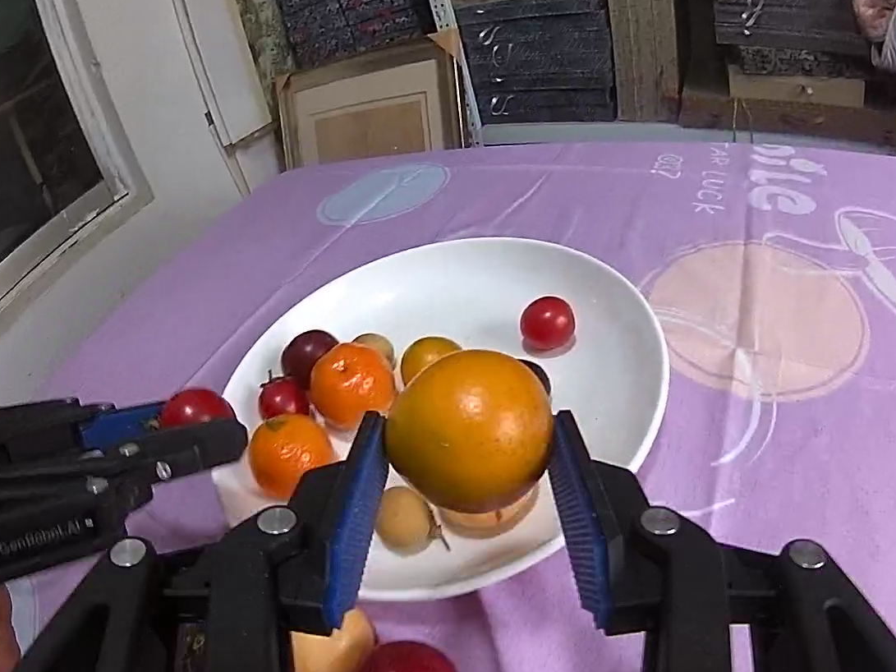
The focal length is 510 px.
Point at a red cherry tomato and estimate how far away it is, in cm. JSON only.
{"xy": [549, 318], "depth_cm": 28.3}
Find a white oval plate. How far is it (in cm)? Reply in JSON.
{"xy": [466, 292], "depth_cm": 35.4}
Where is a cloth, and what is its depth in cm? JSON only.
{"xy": [845, 440], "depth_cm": 20.0}
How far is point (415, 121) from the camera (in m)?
1.31
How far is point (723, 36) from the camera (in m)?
0.93
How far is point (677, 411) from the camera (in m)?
0.25
